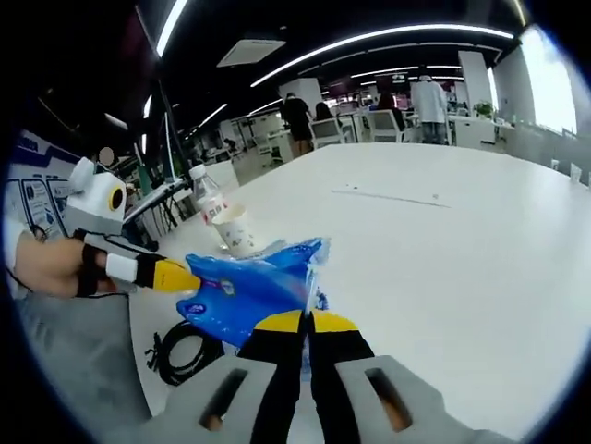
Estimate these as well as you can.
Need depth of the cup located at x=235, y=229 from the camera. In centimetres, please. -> 30.8 centimetres
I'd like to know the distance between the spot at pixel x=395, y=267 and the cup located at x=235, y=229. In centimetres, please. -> 25.1 centimetres
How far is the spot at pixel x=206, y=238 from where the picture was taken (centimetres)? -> 45.8 centimetres
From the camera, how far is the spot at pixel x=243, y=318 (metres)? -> 0.129 metres
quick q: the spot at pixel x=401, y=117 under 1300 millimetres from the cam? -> No
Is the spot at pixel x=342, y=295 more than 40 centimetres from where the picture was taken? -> No
